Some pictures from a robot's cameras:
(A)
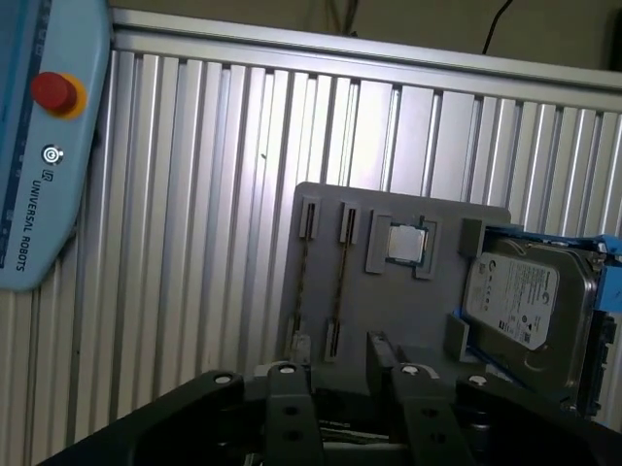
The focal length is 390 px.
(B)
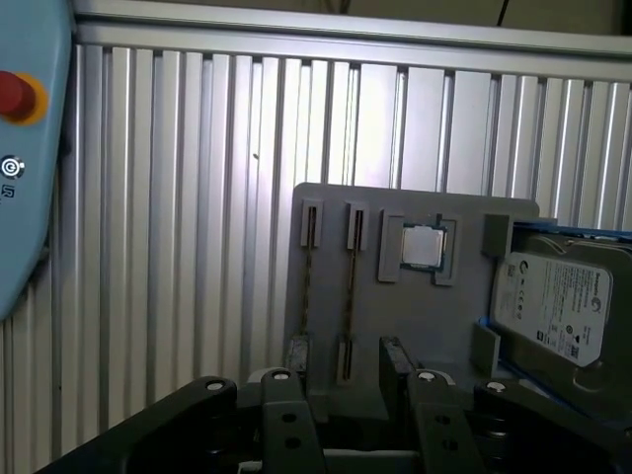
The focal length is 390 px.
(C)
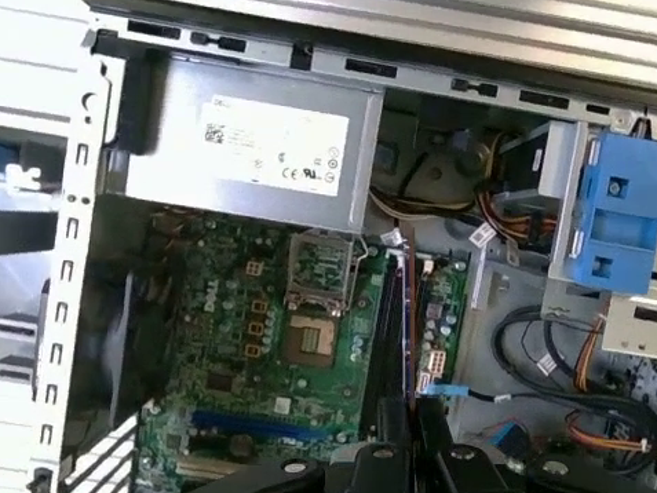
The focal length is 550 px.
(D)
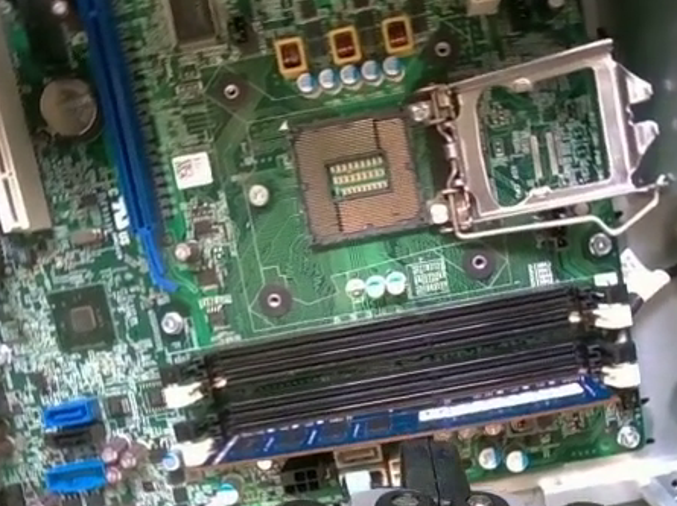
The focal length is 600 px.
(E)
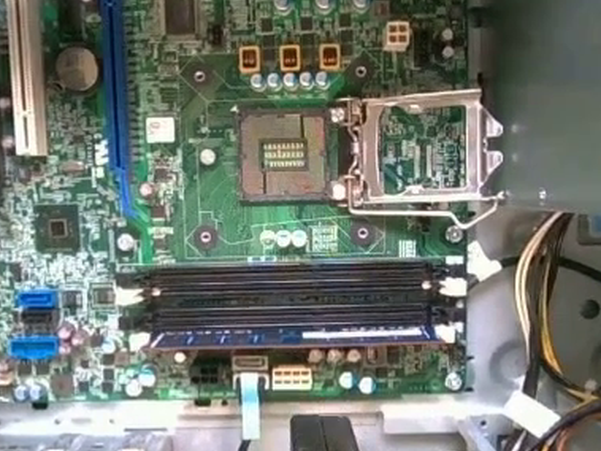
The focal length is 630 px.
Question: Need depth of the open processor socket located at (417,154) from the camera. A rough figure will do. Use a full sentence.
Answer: The open processor socket located at (417,154) lies at roughly 30cm from the camera.

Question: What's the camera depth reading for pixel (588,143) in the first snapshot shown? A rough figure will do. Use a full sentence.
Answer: As far as I can tell, pixel (588,143) in the first snapshot shown is 37cm from the camera.

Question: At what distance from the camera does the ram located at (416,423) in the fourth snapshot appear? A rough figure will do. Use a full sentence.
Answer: The ram located at (416,423) in the fourth snapshot appears at a camera distance of 19cm.

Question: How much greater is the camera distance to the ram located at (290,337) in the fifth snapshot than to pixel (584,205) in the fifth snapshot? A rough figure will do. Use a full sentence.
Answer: Relative to the camera, the ram located at (290,337) in the fifth snapshot is deeper than pixel (584,205) in the fifth snapshot by 8cm.

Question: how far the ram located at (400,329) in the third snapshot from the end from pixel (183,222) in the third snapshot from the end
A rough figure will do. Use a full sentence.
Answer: The distance separating the ram located at (400,329) in the third snapshot from the end and pixel (183,222) in the third snapshot from the end is roughly 19cm.

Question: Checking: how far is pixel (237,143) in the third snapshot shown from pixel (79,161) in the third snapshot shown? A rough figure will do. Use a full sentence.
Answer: Going straight from pixel (237,143) in the third snapshot shown to pixel (79,161) in the third snapshot shown covers 8cm.

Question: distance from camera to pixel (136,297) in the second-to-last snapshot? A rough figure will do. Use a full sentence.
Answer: In camera coordinates, pixel (136,297) in the second-to-last snapshot has a depth of 23cm.

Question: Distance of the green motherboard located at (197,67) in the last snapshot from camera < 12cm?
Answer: nope

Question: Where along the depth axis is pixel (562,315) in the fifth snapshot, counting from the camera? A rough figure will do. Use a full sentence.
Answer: Pixel (562,315) in the fifth snapshot has a depth from the camera of 31cm.

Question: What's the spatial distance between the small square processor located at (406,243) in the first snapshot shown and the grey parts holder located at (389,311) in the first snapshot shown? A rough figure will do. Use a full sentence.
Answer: Going straight from the small square processor located at (406,243) in the first snapshot shown to the grey parts holder located at (389,311) in the first snapshot shown covers 7cm.

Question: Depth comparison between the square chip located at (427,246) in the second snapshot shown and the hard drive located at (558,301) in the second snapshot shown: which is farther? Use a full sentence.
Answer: Comparing the square chip located at (427,246) in the second snapshot shown with the hard drive located at (558,301) in the second snapshot shown, the object at greater depth is the square chip.

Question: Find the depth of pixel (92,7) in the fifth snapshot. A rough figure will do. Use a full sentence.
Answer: Along the camera's viewing axis, pixel (92,7) in the fifth snapshot is 29cm out.

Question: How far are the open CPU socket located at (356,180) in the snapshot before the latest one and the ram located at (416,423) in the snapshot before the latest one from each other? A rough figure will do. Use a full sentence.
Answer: The segment joining the open CPU socket located at (356,180) in the snapshot before the latest one and the ram located at (416,423) in the snapshot before the latest one has a length of 9cm.

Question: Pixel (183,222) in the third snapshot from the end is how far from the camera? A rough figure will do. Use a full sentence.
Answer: Along the camera's viewing axis, pixel (183,222) in the third snapshot from the end is 41cm out.

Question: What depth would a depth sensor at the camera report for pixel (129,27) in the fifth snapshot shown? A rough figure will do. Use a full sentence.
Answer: Pixel (129,27) in the fifth snapshot shown lies at roughly 29cm from the camera.

